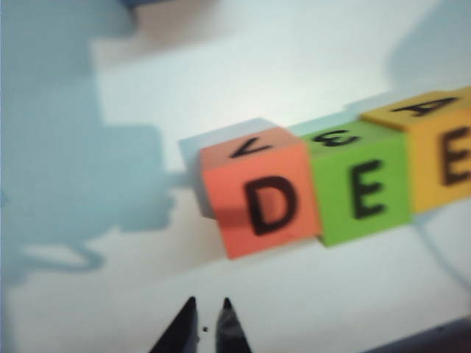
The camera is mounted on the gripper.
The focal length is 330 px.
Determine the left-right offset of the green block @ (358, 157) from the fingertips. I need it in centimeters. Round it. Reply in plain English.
The side offset from the fingertips to the green block @ (358, 157) works out to 6cm right.
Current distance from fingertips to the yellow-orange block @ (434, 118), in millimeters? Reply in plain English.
The yellow-orange block @ (434, 118) lies roughly 136mm from the fingertips.
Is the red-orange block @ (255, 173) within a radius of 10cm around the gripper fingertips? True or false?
True.
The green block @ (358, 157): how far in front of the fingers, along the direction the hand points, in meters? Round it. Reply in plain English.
The green block @ (358, 157) lies ahead of the gripper tips, along the gripper axis, by 0.08m.
